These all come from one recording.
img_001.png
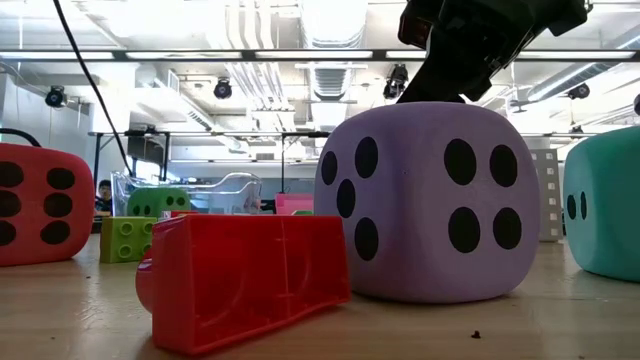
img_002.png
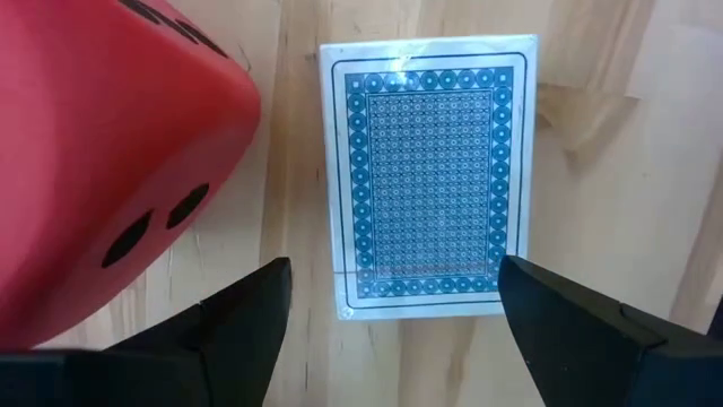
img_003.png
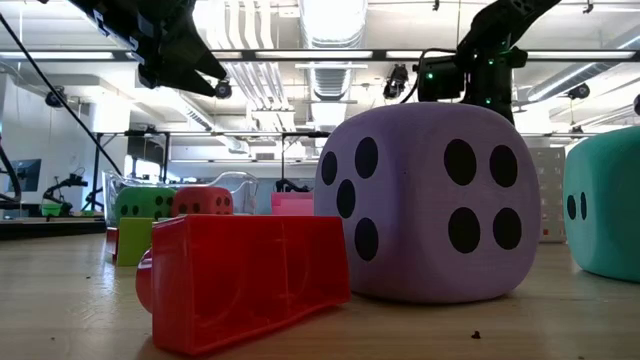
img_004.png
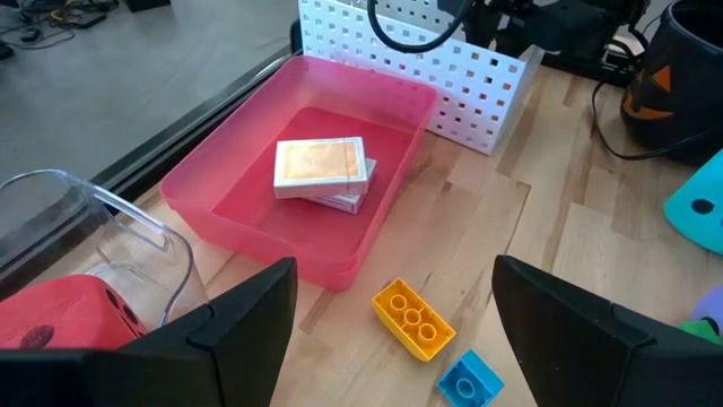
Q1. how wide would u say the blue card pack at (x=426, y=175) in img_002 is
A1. Approx. 6.5cm.

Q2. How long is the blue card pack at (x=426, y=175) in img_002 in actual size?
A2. Approx. 9.2cm.

